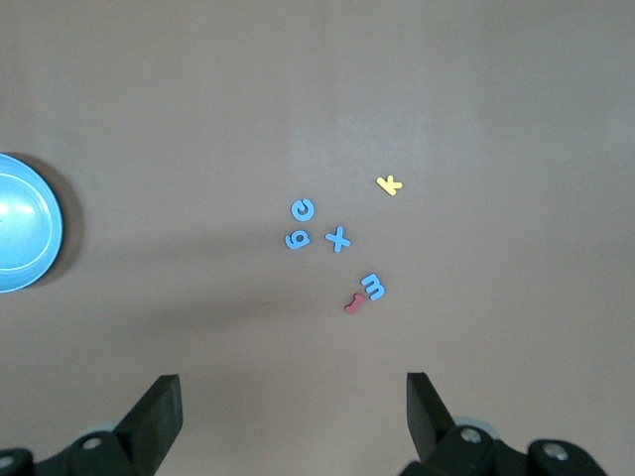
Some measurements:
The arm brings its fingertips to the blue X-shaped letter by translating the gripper 4.3 centimeters to the right, 1.5 centimeters up and 40.6 centimeters forward.
